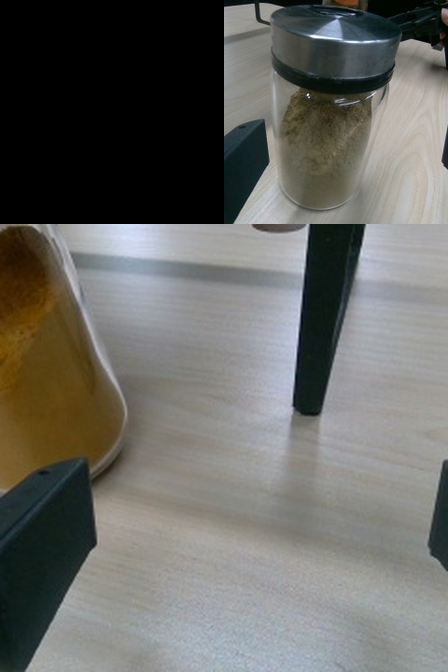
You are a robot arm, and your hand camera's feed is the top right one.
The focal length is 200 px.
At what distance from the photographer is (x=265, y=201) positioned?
17.0cm

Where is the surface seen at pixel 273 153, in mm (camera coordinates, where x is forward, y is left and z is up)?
(211, 64, -43)

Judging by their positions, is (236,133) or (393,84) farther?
(393,84)

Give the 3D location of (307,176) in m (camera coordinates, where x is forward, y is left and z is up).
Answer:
(0.144, 0.020, -0.046)

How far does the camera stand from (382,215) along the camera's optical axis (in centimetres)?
17.2

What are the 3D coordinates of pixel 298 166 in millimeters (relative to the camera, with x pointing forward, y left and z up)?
(142, 26, -38)

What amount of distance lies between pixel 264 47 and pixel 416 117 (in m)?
0.337

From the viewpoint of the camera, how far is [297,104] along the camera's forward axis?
0.117 meters

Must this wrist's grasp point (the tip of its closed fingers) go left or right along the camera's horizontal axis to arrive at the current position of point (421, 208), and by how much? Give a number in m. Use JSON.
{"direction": "right", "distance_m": 0.066}

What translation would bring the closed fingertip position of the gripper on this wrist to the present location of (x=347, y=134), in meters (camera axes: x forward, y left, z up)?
(0.013, 0.004, -0.007)

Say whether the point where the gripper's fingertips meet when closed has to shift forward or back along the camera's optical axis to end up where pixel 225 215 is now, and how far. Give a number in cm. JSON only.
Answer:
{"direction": "back", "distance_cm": 4.6}

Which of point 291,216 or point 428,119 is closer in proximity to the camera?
point 291,216

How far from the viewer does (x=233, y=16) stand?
0.585m

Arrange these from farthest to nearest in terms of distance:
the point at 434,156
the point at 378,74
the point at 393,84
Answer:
1. the point at 393,84
2. the point at 434,156
3. the point at 378,74

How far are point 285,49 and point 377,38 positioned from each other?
46mm

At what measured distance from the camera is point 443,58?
52.3 cm

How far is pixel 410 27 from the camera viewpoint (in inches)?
15.76

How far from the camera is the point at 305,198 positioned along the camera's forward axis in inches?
6.30

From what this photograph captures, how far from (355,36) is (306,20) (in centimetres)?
3.0

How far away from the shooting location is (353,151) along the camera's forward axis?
0.450 feet

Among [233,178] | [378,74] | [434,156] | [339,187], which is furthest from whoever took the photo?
[434,156]

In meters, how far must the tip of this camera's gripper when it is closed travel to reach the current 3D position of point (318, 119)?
0.022

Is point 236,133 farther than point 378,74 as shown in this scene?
No

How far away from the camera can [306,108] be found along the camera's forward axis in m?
0.116

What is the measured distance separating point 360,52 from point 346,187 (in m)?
0.110

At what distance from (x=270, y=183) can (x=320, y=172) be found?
0.227 feet
